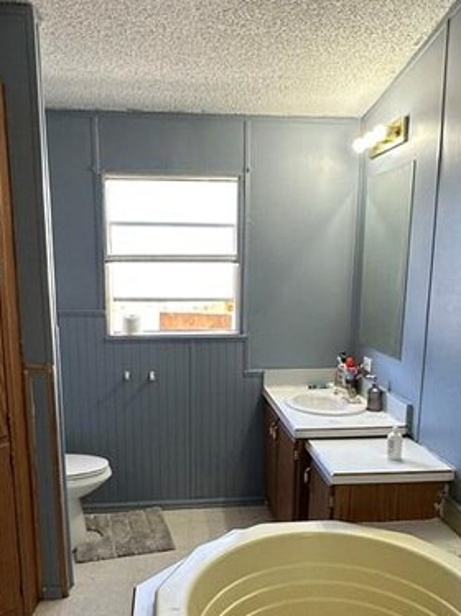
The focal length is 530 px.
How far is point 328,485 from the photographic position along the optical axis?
1893 millimetres

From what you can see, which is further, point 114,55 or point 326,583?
point 114,55

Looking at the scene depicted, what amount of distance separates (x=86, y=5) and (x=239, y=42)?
0.61 m

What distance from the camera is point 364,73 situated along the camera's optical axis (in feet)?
8.54

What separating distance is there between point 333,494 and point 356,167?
204 cm

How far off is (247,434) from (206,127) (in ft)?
5.92

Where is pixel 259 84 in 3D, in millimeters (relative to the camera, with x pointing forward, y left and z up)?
(2750, -140, 1058)

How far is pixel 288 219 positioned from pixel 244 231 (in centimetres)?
27

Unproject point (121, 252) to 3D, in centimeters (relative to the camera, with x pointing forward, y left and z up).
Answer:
(316, 64, 29)

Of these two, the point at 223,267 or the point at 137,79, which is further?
the point at 223,267

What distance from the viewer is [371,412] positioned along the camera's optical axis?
101 inches

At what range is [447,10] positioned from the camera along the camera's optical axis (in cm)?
205

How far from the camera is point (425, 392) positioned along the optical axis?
215 cm

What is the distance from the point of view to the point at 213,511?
313 cm

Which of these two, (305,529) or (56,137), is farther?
(56,137)

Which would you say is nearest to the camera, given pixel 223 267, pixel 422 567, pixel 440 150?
pixel 422 567

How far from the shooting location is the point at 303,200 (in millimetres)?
3200

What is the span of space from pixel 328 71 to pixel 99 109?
1255 mm

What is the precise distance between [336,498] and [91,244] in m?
2.01

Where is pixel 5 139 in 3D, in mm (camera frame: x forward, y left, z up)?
(2043, 832, 601)

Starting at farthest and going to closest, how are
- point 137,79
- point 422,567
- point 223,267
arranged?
1. point 223,267
2. point 137,79
3. point 422,567

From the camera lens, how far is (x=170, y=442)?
3.16 meters

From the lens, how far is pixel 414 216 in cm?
235
